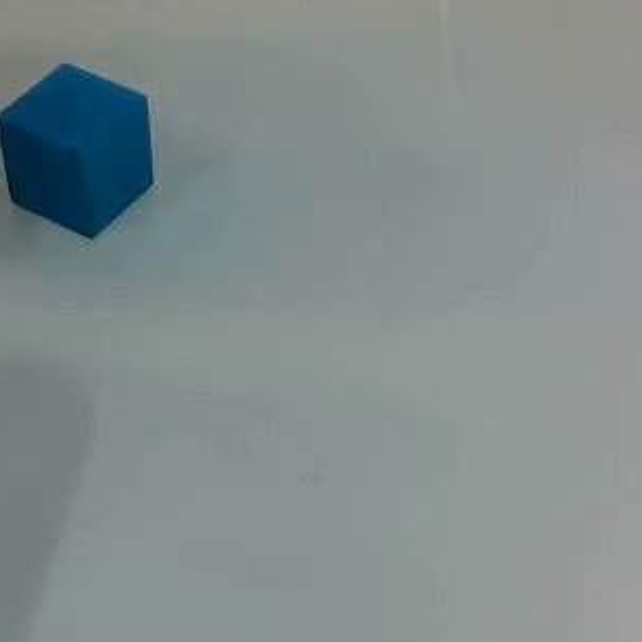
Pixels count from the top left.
Q1. Sliding the camera sideways to centre the blue cube at (77, 134), which way should it move, right or left? Answer in JSON.
A1. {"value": "left"}

Q2. Of the two sideways gaps around the blue cube at (77, 134), is the gap to the left border the smaller one? Answer in JSON.
A2. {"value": "yes"}

